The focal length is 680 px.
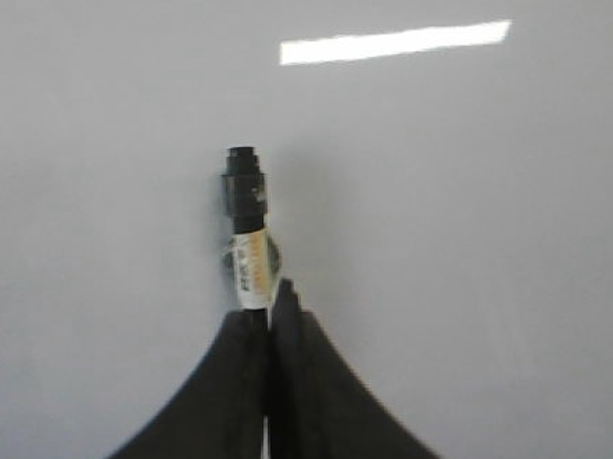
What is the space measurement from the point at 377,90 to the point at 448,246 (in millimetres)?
91

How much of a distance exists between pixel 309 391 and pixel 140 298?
0.28 meters

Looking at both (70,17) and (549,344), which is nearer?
(70,17)

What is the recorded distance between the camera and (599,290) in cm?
37.8

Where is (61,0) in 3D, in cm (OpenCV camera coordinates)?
(-12.2, -11.4, 33.1)

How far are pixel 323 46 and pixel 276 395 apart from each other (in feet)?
0.87

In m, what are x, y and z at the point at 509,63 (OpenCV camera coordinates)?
(0.105, -0.086, 0.356)

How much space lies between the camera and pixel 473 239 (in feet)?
1.21

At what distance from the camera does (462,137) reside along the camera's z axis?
360mm

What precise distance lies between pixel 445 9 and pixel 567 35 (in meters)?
0.07

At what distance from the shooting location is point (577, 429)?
1.286 ft

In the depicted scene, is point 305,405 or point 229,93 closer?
point 305,405

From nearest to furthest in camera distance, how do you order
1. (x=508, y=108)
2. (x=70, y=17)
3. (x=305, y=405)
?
(x=305, y=405) → (x=70, y=17) → (x=508, y=108)

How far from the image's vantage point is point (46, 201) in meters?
0.35

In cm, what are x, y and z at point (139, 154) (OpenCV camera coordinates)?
(-8.6, -3.9, 34.7)

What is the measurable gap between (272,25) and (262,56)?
16 mm

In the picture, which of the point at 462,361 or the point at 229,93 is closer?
the point at 229,93

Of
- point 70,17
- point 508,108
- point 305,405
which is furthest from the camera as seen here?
point 508,108

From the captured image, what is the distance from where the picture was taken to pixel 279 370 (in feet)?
0.36

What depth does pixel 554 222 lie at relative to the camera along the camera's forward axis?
37.0cm

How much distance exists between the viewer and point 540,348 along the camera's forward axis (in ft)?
1.25

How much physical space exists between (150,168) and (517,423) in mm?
244

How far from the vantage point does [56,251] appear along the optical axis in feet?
1.15
